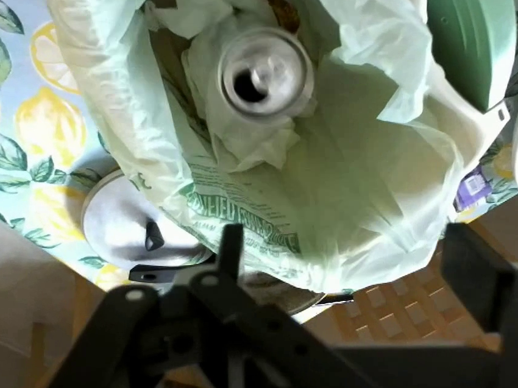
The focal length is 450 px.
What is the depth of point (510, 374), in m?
0.08
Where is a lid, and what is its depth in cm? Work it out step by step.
Location: (135, 237)
Opposite edges: (88, 194), (168, 266)
Span in the image = √((168 − 88)² + (266 − 194)²) = 108 px
Physical span ≈ 12.4 cm
Depth = focal length × physical span / span in the image = 450 × 12.4 / 108 = 51.7 cm
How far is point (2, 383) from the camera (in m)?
1.40
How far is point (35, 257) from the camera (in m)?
1.41
